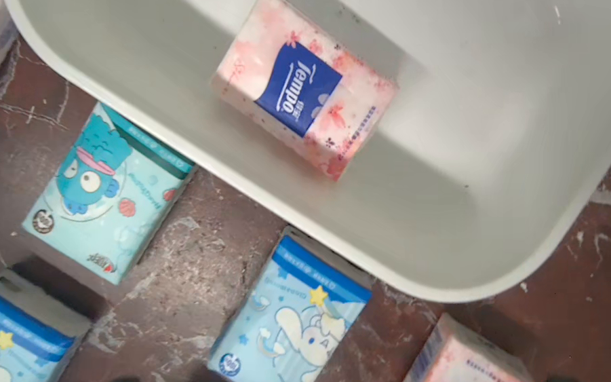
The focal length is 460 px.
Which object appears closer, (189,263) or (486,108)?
(486,108)

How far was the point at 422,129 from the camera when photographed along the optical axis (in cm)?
23.4

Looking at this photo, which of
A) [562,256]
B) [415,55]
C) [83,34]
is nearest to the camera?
[83,34]

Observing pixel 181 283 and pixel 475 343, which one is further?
pixel 181 283

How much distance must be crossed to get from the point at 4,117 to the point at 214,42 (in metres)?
0.118

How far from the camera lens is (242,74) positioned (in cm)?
20.6

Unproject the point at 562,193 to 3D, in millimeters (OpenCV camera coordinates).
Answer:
(108, 1, 184)

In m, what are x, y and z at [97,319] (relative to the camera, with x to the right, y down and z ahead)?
(-0.113, 0.064, 0.272)

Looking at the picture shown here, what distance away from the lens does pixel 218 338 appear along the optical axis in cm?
25.1

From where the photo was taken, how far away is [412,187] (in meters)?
0.237

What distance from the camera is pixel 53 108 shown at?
0.248m

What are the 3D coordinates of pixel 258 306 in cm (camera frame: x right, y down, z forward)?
(-2.2, 5.2, 23.5)

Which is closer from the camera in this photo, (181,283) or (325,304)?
(325,304)

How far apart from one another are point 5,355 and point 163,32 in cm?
16.7

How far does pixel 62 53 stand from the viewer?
178mm

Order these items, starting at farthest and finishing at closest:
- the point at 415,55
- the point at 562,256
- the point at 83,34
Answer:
the point at 562,256, the point at 415,55, the point at 83,34

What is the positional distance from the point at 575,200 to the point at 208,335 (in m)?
0.199

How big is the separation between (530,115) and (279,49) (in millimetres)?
132

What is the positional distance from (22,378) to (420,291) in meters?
0.201

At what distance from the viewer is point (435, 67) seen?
22.6cm

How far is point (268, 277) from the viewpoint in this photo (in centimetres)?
23.3

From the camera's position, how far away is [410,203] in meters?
0.233

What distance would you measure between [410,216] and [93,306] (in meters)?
0.180
